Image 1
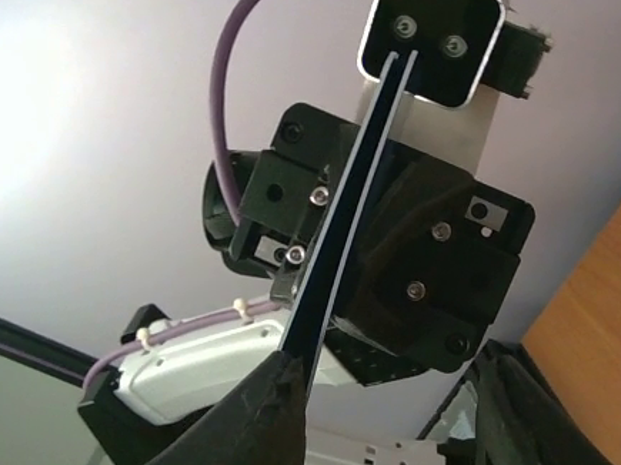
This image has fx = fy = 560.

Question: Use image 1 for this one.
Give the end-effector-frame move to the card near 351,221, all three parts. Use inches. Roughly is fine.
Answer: Left 0 in, up 0 in and forward 2 in.

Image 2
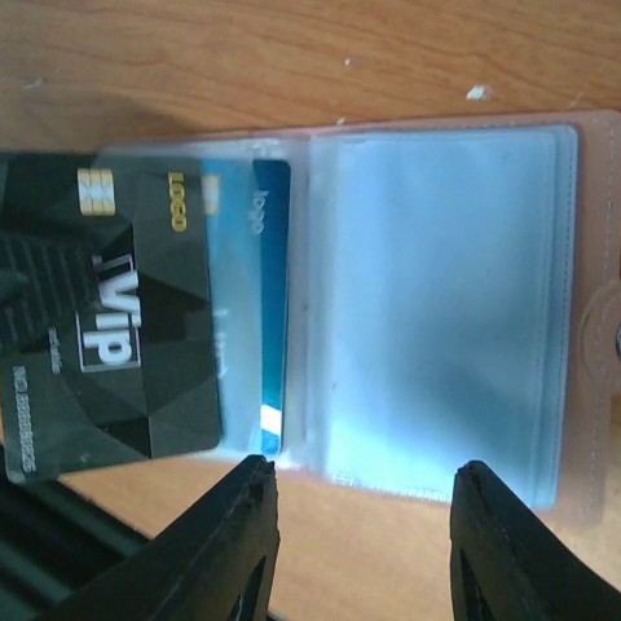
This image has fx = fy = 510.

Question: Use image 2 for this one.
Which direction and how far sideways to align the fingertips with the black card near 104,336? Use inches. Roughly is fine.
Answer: Left 3 in.

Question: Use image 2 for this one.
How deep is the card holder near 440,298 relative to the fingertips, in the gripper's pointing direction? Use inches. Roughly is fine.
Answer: 2 in.

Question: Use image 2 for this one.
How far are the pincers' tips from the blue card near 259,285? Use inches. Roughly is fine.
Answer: 3 in.

